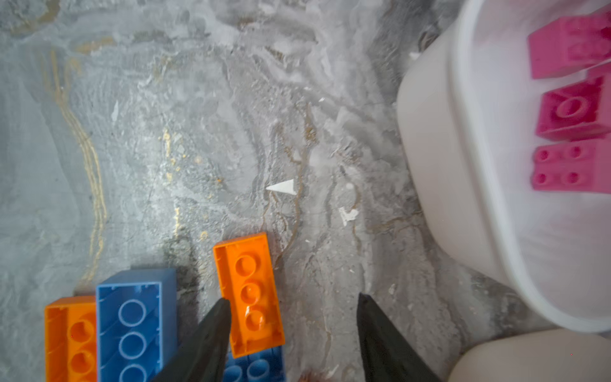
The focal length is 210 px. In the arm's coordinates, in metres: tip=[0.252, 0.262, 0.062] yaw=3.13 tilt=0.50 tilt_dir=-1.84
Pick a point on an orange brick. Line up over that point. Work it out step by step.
Orange brick: pixel (242, 259)
Going straight down, the gripper lands at: (278, 268)
Gap right in the image ≈ -0.023 m
Gap up in the image ≈ 0.010 m
Image right, in the arm's axes = (cos(yaw), sin(yaw)) = (cos(3.13), sin(3.13)) = (-1.000, 0.012)
Image up, in the arm's axes = (-sin(yaw), cos(yaw)) = (-0.012, -1.000)
Move = gap right · image right + gap up · image up = -0.023 · (-1.000, 0.012) + 0.010 · (-0.012, -1.000) = (0.023, -0.010) m
Target = tip + move = (0.252, 0.262) + (0.023, -0.010) = (0.275, 0.252) m
Distance to move = √(0.023² + (-0.010)²) = 0.025 m
Already lined up (within 0.02 m)? 0.025 ≥ 0.02, so no
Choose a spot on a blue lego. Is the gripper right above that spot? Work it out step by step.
Blue lego: pixel (136, 296)
Going straight down, the gripper lands at: (278, 268)
Gap right in the image ≈ -0.079 m
Gap up in the image ≈ -0.005 m
Image right, in the arm's axes = (cos(yaw), sin(yaw)) = (cos(3.13), sin(3.13)) = (-1.000, 0.012)
Image up, in the arm's axes = (-sin(yaw), cos(yaw)) = (-0.012, -1.000)
Move = gap right · image right + gap up · image up = -0.079 · (-1.000, 0.012) + (-0.005) · (-0.012, -1.000) = (0.079, 0.004) m
Target = tip + move = (0.252, 0.262) + (0.079, 0.004) = (0.331, 0.266) m
Distance to move = √(0.079² + 0.004²) = 0.079 m
Lined up (within 0.02 m)? 0.079 ≥ 0.02, so no
